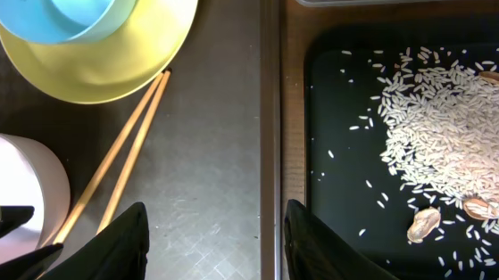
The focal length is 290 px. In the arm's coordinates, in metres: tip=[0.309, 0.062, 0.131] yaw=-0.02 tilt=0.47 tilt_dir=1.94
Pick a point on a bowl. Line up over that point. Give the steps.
Bowl: at (62, 2)
Where the gripper would land: (244, 164)
Error right in the image ≈ -0.162 m
Error up in the image ≈ 0.141 m
Image right, in the arm's axes = (cos(yaw), sin(yaw)) = (cos(-0.02), sin(-0.02)) = (1.000, -0.020)
Image up, in the arm's axes = (-sin(yaw), cos(yaw)) = (0.020, 1.000)
Move = error right × image right + error up × image up = -0.162 × (1.000, -0.020) + 0.141 × (0.020, 1.000) = (-0.159, 0.144) m
Target = tip + move = (0.309, 0.062) + (-0.159, 0.144) = (0.150, 0.206) m
Distance to move = √((-0.159)² + 0.144²) = 0.215 m
Already lined up (within 0.02 m)? 0.215 ≥ 0.02, so no
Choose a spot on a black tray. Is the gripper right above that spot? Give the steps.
Black tray: at (341, 199)
Where the gripper would land: (244, 164)
Error right in the image ≈ 0.074 m
Error up in the image ≈ -0.025 m
Image right, in the arm's axes = (cos(yaw), sin(yaw)) = (cos(-0.02), sin(-0.02)) = (1.000, -0.020)
Image up, in the arm's axes = (-sin(yaw), cos(yaw)) = (0.020, 1.000)
Move = error right × image right + error up × image up = 0.074 × (1.000, -0.020) + (-0.025) × (0.020, 1.000) = (0.073, -0.026) m
Target = tip + move = (0.309, 0.062) + (0.073, -0.026) = (0.382, 0.036) m
Distance to move = √(0.073² + (-0.026)²) = 0.077 m
Lined up (within 0.02 m)? 0.077 ≥ 0.02, so no
